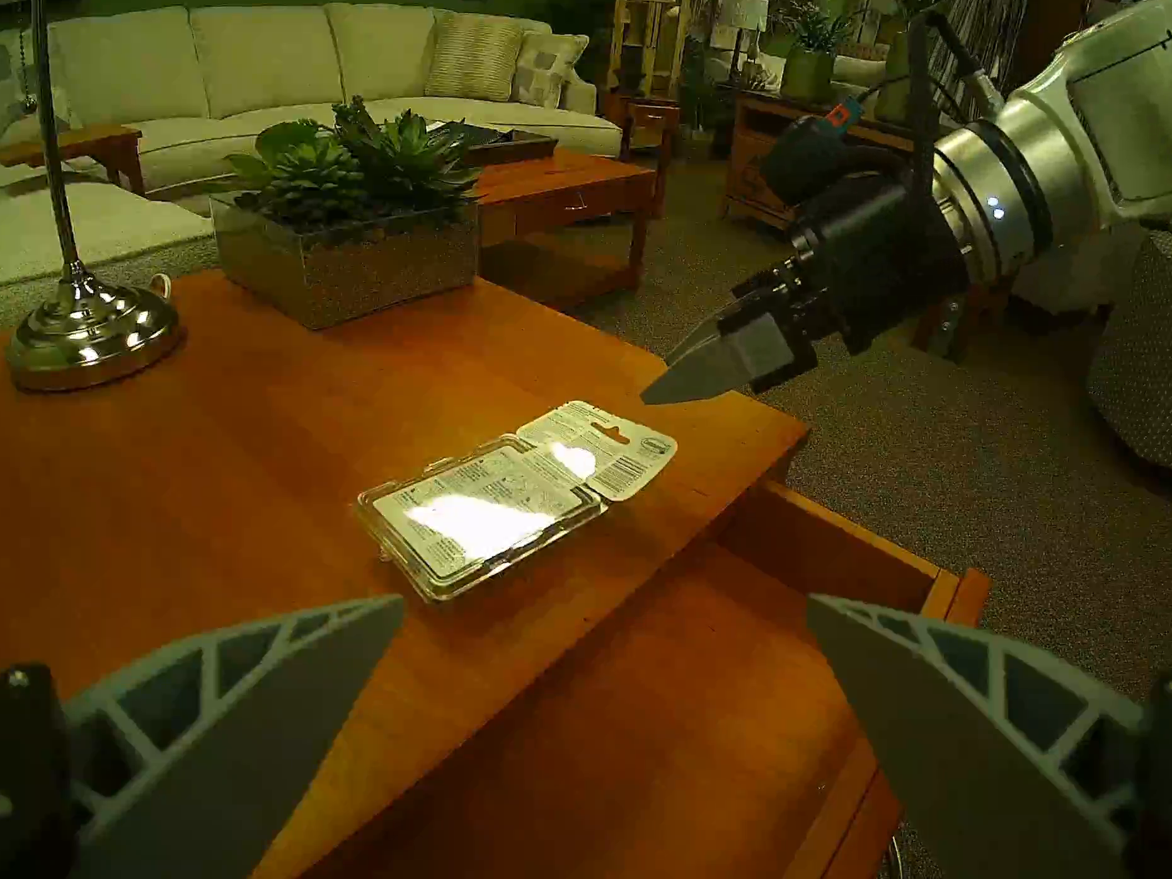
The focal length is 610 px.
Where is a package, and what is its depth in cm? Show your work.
Location: (489, 508)
Endpoints: (384, 555), (661, 434)
Size in pixels = sqrt((661 - 384)^2 + (555 - 434)^2) = 302 px
Actual size ≈ 17.5 cm
Distance from the camera = focal length * actual size / size in pixels = 610 * 17.5 / 302 = 35.3 cm
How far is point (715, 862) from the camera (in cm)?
30.6
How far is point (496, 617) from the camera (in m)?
0.305
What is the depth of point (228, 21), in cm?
222.3
